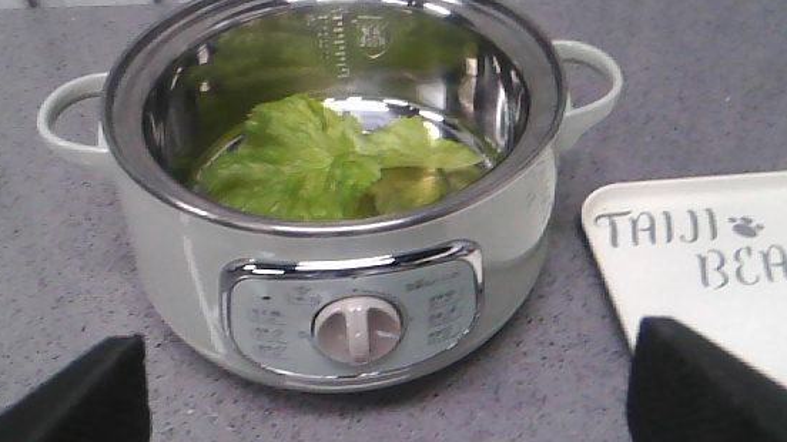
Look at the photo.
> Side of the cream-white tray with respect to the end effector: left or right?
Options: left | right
right
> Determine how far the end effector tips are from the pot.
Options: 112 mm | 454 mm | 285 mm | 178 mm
178 mm
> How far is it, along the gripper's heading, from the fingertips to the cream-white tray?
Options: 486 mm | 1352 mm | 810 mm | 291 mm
291 mm
